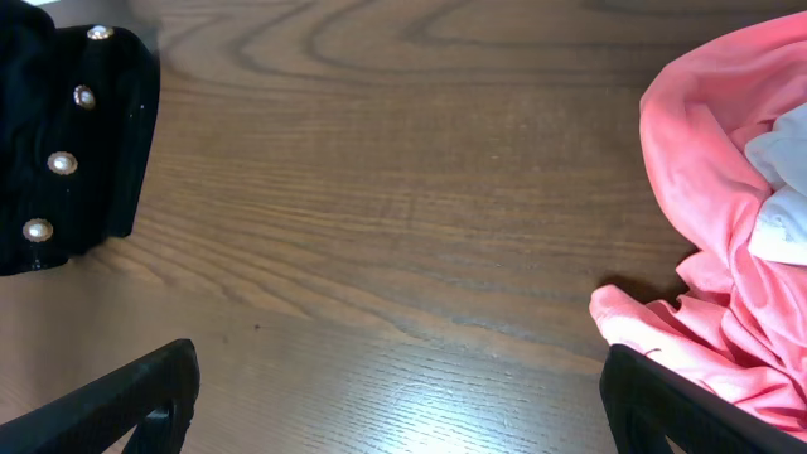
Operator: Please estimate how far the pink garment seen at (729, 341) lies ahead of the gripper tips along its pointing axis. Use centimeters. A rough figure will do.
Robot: Approx. 10 cm
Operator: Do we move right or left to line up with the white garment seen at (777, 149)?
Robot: Right
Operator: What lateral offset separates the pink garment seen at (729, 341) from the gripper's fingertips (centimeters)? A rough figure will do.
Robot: Right 17 cm
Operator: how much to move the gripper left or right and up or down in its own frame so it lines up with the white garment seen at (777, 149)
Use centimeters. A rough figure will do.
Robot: Right 19 cm and up 2 cm
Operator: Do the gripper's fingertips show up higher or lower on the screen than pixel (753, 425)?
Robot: Higher
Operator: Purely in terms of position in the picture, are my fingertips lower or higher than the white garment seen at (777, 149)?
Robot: Lower
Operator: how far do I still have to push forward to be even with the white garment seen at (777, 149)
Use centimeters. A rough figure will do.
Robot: Approx. 13 cm
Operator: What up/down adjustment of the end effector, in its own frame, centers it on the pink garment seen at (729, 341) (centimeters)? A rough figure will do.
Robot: Down 7 cm
